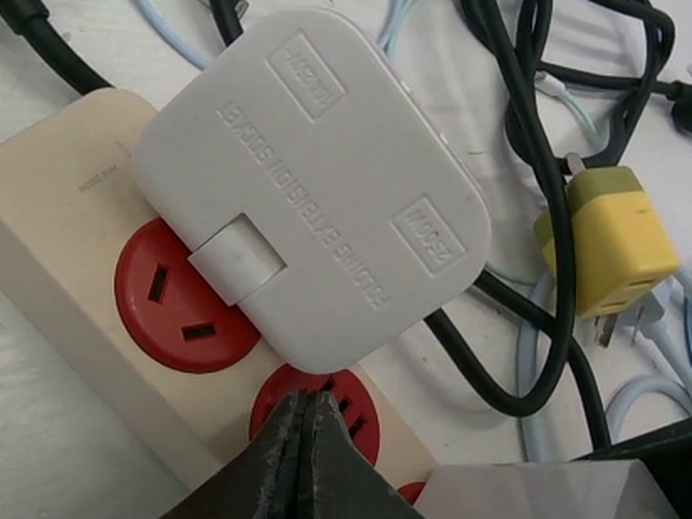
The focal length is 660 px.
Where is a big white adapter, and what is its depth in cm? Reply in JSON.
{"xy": [318, 199], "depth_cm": 12.4}
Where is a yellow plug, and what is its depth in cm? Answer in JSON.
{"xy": [627, 254], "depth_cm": 22.6}
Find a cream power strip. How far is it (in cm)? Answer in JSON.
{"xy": [52, 209], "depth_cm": 13.0}
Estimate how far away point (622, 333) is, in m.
0.301
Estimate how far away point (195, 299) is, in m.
0.140
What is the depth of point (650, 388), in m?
0.306
